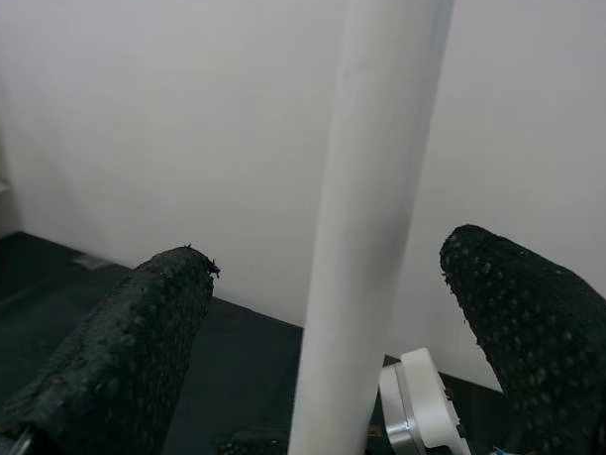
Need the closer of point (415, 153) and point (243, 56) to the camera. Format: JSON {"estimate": "point (415, 153)"}
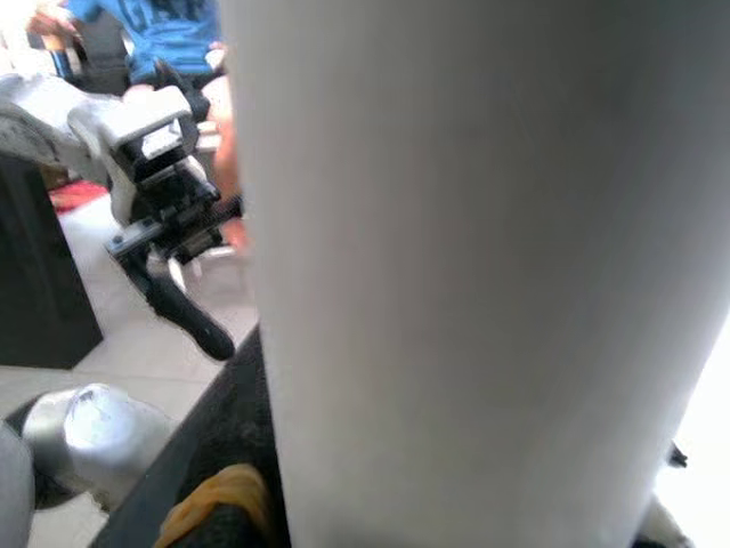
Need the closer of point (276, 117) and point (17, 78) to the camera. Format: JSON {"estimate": "point (276, 117)"}
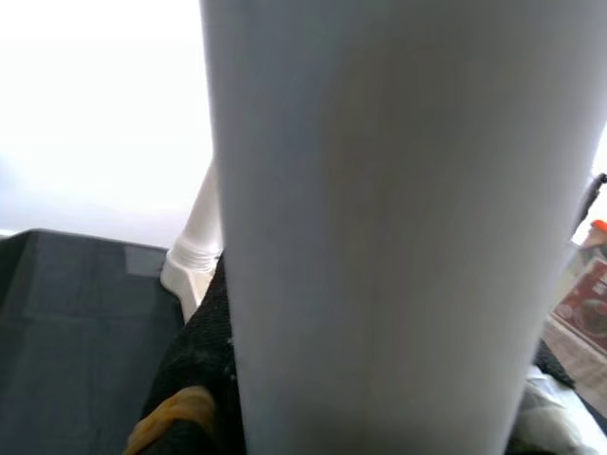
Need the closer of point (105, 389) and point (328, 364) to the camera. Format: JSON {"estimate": "point (328, 364)"}
